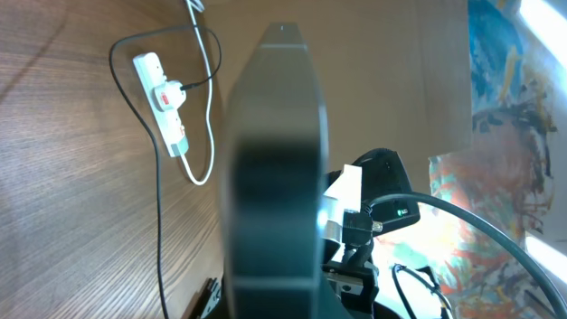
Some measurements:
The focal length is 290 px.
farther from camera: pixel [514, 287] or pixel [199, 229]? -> pixel [514, 287]
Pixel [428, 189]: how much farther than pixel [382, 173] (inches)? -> 30.2
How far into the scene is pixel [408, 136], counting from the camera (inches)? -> 38.0
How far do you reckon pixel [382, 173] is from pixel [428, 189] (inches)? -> 34.6
